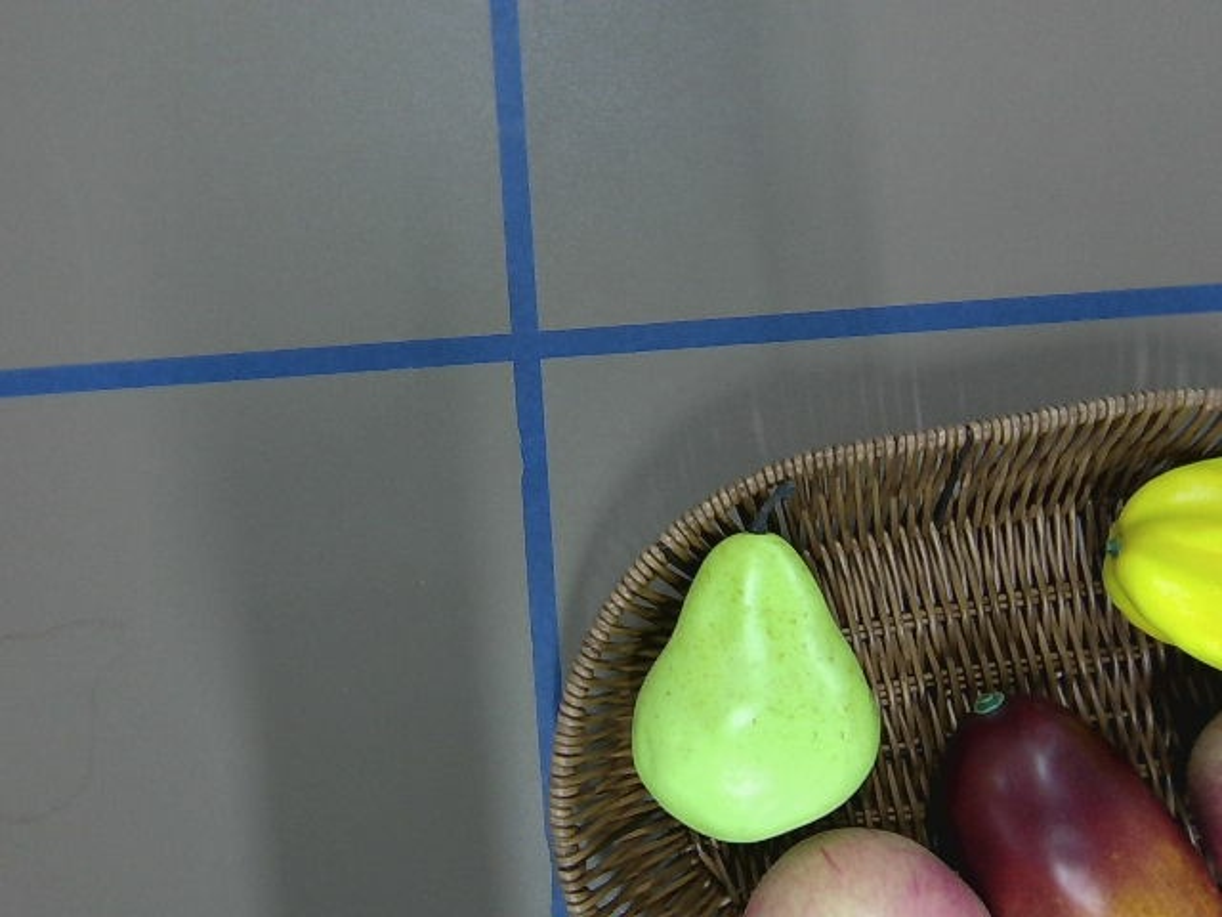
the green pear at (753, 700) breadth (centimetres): 6.9
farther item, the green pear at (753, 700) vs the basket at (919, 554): basket
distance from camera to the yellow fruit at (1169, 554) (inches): 10.6
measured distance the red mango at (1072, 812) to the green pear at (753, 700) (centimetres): 10.0
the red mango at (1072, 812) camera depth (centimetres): 25.7
